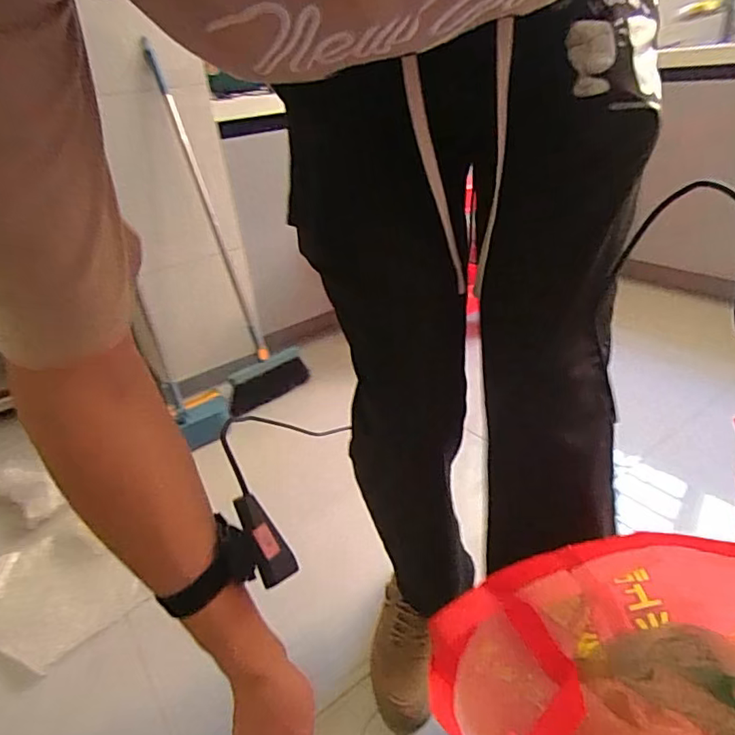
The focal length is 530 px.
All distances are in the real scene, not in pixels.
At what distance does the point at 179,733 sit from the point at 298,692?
47.3 centimetres

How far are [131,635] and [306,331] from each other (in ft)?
3.091

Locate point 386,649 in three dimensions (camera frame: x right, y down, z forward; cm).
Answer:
(2.8, 40.7, 75.7)

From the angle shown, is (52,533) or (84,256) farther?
(52,533)

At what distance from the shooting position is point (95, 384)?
1.068 ft

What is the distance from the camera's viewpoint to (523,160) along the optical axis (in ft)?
1.633

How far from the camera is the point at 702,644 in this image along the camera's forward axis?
43.3 cm

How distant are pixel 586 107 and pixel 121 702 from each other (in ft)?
3.198

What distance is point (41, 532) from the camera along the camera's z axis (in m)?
1.114

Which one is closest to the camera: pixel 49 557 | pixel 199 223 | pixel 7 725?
pixel 7 725

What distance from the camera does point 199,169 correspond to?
1.320 m

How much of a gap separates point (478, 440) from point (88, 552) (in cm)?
87.9

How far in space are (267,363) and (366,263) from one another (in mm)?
1015

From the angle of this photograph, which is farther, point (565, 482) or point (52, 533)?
point (52, 533)

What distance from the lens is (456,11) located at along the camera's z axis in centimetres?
24.3

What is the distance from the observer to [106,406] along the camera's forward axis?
329 mm

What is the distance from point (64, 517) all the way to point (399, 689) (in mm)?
822

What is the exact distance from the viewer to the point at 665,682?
419 millimetres

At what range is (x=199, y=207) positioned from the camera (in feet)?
4.365

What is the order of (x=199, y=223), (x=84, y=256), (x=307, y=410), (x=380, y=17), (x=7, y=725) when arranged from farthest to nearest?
1. (x=307, y=410)
2. (x=199, y=223)
3. (x=7, y=725)
4. (x=84, y=256)
5. (x=380, y=17)

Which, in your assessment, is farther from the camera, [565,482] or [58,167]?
[565,482]

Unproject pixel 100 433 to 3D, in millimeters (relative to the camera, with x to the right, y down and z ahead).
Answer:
(-165, 40, 324)

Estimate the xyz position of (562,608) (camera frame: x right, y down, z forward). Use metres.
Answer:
(0.171, 0.211, 0.462)
